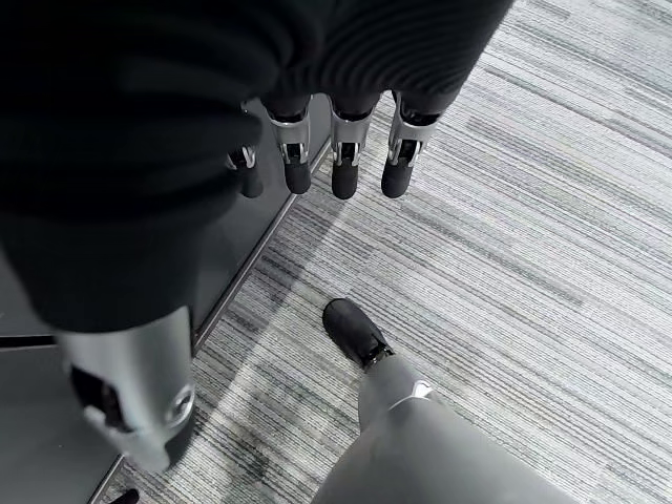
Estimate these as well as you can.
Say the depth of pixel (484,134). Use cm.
62.0 cm
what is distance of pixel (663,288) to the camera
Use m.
0.542 m
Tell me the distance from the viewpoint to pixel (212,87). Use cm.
5.4 cm
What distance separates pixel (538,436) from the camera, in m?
0.513 m
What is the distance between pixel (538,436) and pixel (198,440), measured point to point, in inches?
21.1 in
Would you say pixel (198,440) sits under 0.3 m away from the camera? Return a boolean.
false
